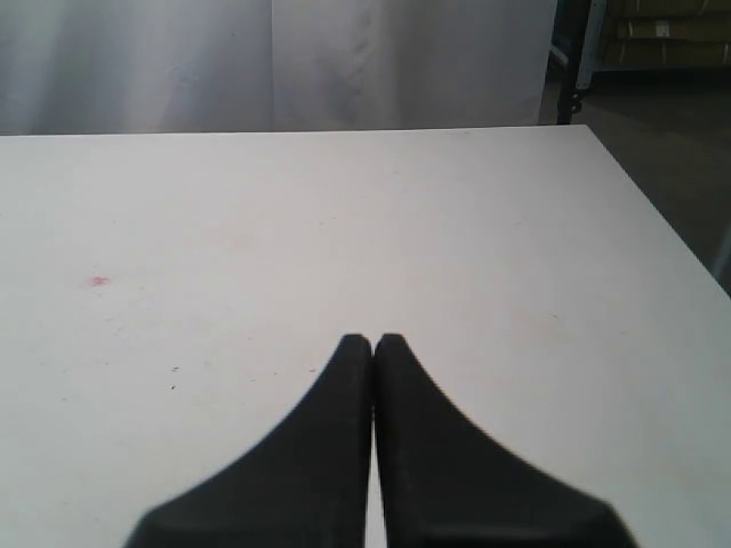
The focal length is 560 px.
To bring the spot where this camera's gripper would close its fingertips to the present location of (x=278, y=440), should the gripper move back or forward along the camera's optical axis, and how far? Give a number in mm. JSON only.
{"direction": "back", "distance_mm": 44}

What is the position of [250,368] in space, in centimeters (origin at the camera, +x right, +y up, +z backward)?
(-7.3, -7.6, -36.2)

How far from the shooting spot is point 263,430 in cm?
32.3

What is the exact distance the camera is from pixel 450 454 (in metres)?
0.071

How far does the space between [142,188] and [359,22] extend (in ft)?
1.238

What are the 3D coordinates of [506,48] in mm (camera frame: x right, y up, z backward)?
(206, 293, -820)

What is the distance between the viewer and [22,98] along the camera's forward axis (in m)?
0.786

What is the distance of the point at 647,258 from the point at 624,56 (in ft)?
7.693

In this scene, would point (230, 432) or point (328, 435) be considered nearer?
point (328, 435)

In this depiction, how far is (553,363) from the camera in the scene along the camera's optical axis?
0.363 meters

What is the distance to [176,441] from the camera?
0.318 meters

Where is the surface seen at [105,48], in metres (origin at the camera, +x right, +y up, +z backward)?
(-0.348, 0.272, -0.764)

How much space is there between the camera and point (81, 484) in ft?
0.974

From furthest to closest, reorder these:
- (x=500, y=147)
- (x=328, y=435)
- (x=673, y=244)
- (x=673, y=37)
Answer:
(x=673, y=37), (x=500, y=147), (x=673, y=244), (x=328, y=435)

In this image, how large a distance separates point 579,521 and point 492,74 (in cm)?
85.0

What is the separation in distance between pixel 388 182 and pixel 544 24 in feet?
1.402

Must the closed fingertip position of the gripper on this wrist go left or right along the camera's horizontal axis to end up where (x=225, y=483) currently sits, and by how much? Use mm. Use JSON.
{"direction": "left", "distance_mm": 17}

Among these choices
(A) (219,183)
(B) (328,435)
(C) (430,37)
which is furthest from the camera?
(C) (430,37)

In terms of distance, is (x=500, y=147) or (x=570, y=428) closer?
(x=570, y=428)

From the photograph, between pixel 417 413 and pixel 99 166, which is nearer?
pixel 417 413

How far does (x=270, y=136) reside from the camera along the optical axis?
2.177 feet

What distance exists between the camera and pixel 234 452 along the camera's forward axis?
311mm

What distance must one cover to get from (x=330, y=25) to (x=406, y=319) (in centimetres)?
50.3

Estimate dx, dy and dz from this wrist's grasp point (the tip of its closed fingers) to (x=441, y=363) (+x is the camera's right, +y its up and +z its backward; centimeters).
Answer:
(4.8, -3.9, -24.3)

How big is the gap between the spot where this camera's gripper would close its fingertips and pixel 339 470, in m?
0.054

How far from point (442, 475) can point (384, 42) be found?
77.4 cm

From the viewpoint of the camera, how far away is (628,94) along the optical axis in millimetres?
2533
